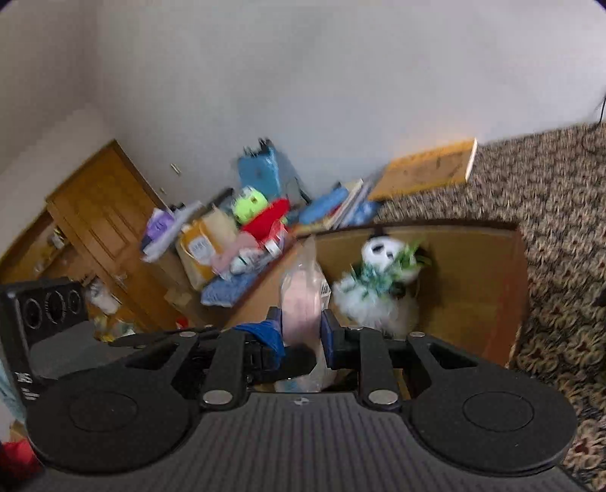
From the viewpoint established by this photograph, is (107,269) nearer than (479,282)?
No

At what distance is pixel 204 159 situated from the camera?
1388mm

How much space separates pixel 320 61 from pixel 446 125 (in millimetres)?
368

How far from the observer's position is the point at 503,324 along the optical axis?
144 mm

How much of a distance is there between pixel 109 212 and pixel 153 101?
1.49 meters

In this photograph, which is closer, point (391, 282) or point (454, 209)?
point (391, 282)

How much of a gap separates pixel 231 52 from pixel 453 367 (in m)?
1.03

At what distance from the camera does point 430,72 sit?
0.50 m

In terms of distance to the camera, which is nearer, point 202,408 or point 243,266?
point 202,408

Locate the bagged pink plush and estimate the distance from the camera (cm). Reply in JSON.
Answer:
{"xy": [301, 303], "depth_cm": 13.9}

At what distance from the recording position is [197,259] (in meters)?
0.94

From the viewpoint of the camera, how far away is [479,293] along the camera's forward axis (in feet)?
0.82

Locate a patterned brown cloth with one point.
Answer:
(549,212)

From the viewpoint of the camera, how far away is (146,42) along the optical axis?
36.36 inches

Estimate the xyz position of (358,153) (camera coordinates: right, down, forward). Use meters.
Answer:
(0.162, -0.280, 0.808)

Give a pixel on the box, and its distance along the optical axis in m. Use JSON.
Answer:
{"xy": [492, 288], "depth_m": 0.232}

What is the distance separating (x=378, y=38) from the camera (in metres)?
0.51

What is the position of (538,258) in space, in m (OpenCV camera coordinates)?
(0.278, 0.015, 0.250)

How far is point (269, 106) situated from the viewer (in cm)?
87.4

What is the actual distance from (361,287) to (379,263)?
0.107 feet
